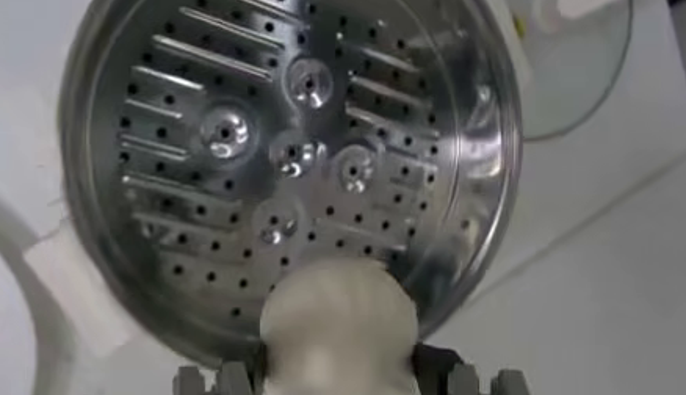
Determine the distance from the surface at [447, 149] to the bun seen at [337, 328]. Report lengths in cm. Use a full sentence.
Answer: Measured point to point, the surface at [447, 149] and the bun seen at [337, 328] are 24.6cm apart.
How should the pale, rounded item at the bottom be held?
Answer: Gently, without squeezing it
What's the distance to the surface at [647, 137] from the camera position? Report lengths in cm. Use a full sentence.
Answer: The camera's distance to the surface at [647, 137] comes out to 69.4cm.
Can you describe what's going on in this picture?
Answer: A dark gripper holds a pale, rounded, bun-like item over the edge of a shiny, round metal steamer tray. The tray sits on a white surface, with part of a clear, curved item at the upper right and a white, rounded edge at the lower left.
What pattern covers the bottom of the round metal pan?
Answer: Small holes and raised ridges
